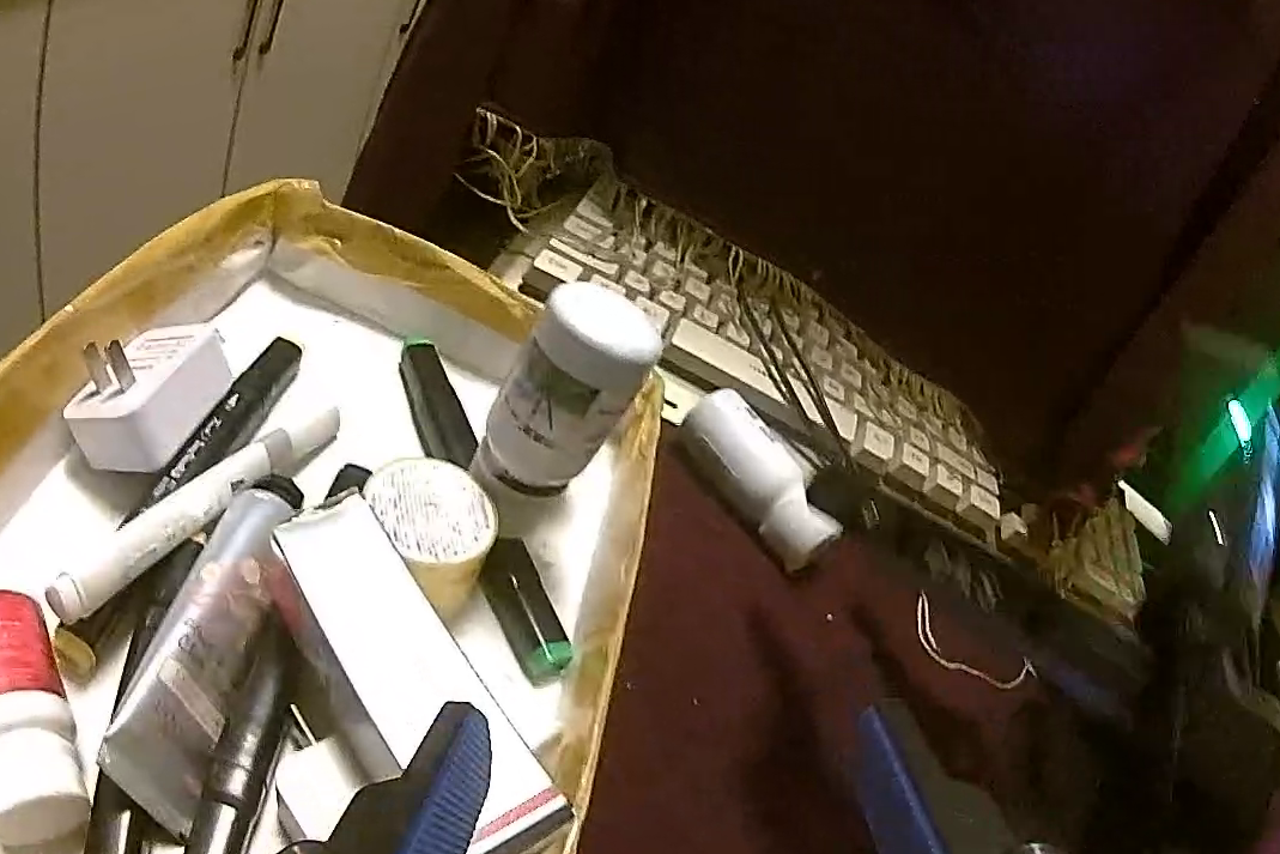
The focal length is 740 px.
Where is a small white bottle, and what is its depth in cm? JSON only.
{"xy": [757, 474], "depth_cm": 32.0}
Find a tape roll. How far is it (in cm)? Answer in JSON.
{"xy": [432, 516], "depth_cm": 20.6}
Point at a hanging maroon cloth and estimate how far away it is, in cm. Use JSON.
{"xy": [903, 76], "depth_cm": 31.3}
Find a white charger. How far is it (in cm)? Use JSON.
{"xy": [144, 412], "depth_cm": 17.5}
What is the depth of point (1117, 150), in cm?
29.1
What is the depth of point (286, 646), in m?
0.177
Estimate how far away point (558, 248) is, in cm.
36.0
